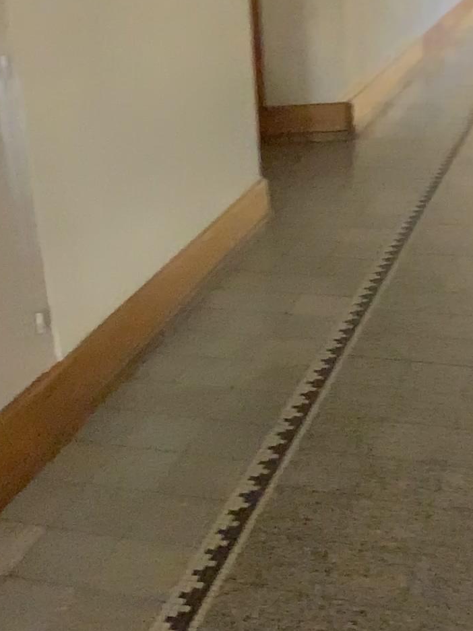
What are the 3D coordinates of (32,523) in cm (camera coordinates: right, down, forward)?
(-50, 51, 270)

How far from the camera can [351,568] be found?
2471 mm

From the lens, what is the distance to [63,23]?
2912mm

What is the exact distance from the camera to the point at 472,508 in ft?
8.71

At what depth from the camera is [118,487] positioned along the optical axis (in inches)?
112

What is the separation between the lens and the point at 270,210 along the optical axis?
193 inches

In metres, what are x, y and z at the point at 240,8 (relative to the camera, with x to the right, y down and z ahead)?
(0.02, -1.23, 4.23)

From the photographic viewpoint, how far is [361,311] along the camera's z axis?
381cm

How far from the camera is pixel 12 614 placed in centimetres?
238

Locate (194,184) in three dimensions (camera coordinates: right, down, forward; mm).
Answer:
(-154, -481, 3920)

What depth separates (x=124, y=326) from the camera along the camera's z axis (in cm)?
340

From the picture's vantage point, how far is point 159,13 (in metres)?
3.52
